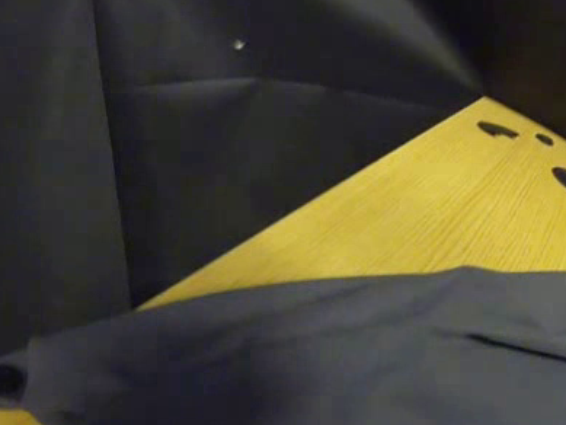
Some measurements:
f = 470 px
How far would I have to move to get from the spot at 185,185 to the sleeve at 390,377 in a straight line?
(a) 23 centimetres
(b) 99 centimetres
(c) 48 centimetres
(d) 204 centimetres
c
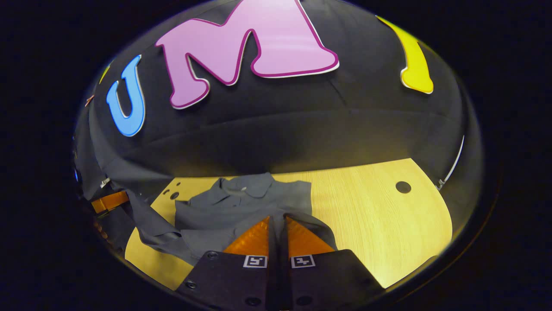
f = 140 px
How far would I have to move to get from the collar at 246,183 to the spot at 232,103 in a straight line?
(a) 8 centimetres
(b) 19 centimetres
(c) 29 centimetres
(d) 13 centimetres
c
